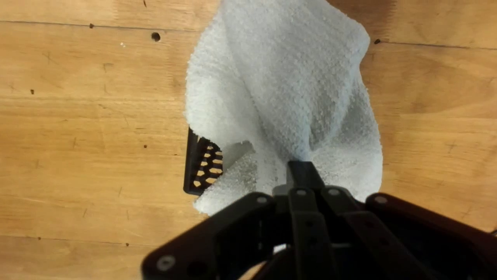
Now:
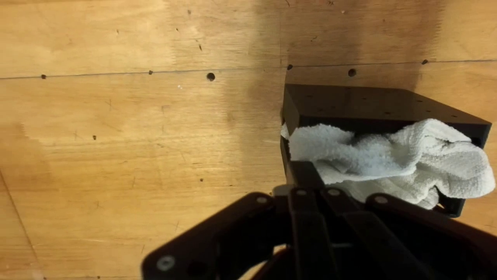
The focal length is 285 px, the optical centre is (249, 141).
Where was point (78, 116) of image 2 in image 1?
[14, 66]
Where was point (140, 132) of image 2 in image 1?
[81, 90]
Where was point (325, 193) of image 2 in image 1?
on the gripper
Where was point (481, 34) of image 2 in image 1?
[436, 17]
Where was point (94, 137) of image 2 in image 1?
[32, 91]
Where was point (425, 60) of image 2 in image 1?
[378, 40]
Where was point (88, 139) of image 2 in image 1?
[25, 92]
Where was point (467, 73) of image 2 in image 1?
[419, 58]
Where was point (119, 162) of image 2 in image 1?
[59, 121]
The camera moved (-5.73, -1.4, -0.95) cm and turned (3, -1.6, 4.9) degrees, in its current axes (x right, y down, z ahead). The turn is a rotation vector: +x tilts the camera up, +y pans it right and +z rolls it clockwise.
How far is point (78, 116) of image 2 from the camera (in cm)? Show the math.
In image 1: (14, 66)
Lens distortion: small
Without the rotation = (14, 66) rotated by (-3, 1.6, -4.9) degrees = (25, 102)
Disparity in x = 25 - 78 = -53 px
Pixels from centre = 25 - 249 = -224 px
Depth = (focal length * move right - pixels from centre * move ahead) / disparity = (285 * (-5.73) - (-224) * (-0.95)) / (-53) = (-1633.05 - 212.8) / (-53) = -1845.85 / (-53) = 34.8 cm
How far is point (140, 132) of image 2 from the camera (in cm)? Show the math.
In image 1: (81, 90)
Lens distortion: small
Without the rotation = (81, 90) rotated by (-3, 1.6, -4.9) degrees = (90, 120)
Disparity in x = 90 - 140 = -50 px
Pixels from centre = 90 - 249 = -159 px
Depth = (focal length * move right - pixels from centre * move ahead) / disparity = (285 * (-5.73) - (-159) * (-0.95)) / (-50) = (-1633.05 - 151.05) / (-50) = -1784.1 / (-50) = 35.7 cm
